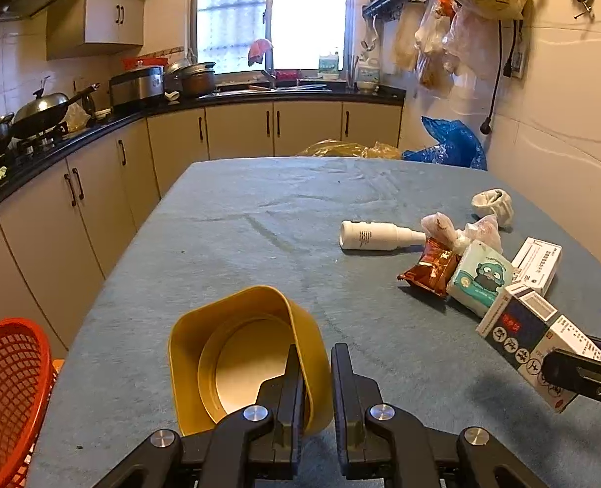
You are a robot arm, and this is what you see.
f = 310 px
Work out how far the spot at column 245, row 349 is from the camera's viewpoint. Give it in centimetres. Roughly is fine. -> Depth: 14 centimetres.
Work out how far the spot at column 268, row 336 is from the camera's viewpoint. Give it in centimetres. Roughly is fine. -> Depth: 14 centimetres.
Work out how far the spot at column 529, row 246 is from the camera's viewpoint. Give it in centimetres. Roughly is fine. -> Depth: 30 centimetres.
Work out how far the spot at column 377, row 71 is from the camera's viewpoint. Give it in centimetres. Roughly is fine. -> Depth: 175 centimetres.
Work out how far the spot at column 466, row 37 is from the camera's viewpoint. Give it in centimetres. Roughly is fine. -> Depth: 66 centimetres.
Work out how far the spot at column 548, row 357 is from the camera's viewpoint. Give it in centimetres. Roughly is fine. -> Depth: 11 centimetres.
